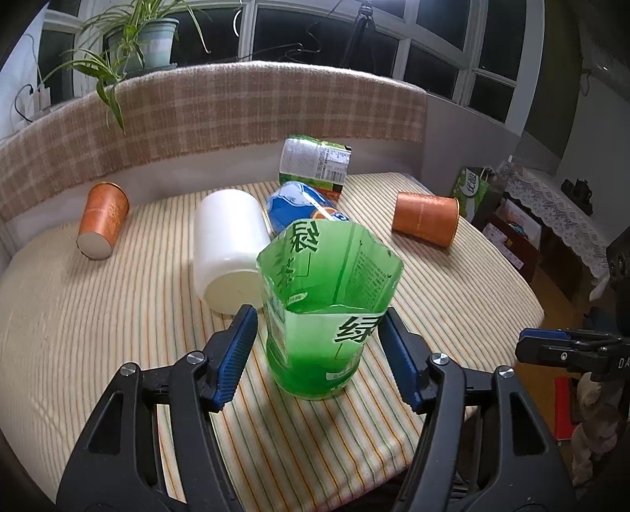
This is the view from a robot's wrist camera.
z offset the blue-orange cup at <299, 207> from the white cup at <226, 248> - 2.7 inches
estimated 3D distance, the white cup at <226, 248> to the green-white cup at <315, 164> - 8.0 inches
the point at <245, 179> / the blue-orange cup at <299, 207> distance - 7.7 inches
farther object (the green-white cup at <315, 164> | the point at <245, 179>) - the point at <245, 179>
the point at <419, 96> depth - 15.9 inches
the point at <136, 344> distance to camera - 6.1 inches
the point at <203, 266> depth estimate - 6.4 inches
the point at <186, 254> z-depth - 9.5 inches
